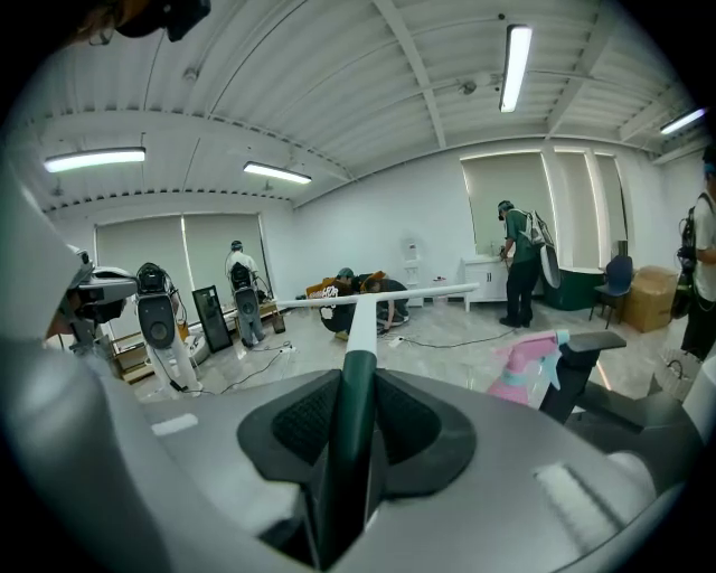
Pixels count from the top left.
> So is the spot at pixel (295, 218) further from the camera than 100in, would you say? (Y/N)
Y
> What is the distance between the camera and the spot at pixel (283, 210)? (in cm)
It's roughly 388.7cm from the lens.
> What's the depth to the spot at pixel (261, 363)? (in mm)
That's 1791mm.
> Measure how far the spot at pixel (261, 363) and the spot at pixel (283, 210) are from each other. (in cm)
Just about 361.3cm.
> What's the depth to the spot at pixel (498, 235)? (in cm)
About 226.9cm from the camera.
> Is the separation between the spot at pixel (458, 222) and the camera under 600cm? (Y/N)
Y
